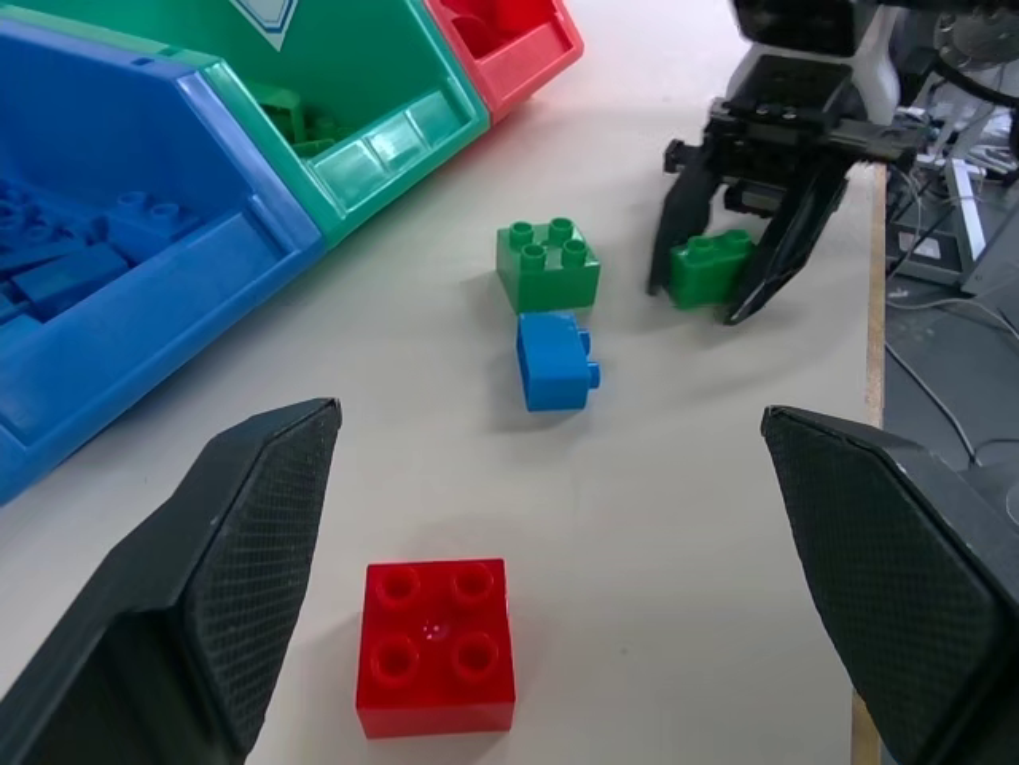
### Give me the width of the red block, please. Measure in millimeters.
31mm

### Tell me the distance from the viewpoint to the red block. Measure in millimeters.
127mm

